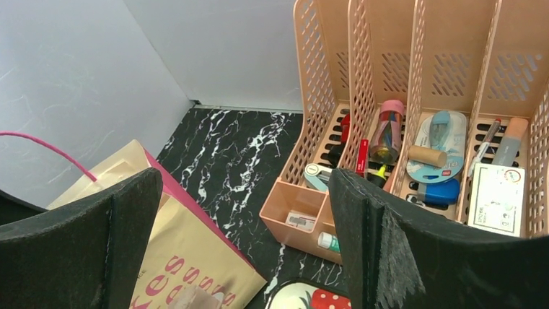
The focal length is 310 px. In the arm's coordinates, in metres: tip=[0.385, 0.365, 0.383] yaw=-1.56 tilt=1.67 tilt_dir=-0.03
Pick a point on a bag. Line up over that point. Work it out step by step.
Bag: at (179, 250)
Spot straight below the gripper: below the image
Gap right in the image ≈ -0.124 m
Gap up in the image ≈ 0.046 m
Image right, in the arm's axes = (cos(yaw), sin(yaw)) = (cos(-1.56), sin(-1.56)) = (0.011, -1.000)
Image up, in the arm's axes = (-sin(yaw), cos(yaw)) = (1.000, 0.011)
Move = gap right × image right + gap up × image up = -0.124 × (0.011, -1.000) + 0.046 × (1.000, 0.011) = (0.045, 0.125) m
New position = tip + move = (0.385, 0.365) + (0.045, 0.125) = (0.430, 0.490) m
Length of the move = √(0.045² + 0.125²) = 0.133 m
Lined up before moving (within 0.02 m)? 0.133 ≥ 0.02, so no
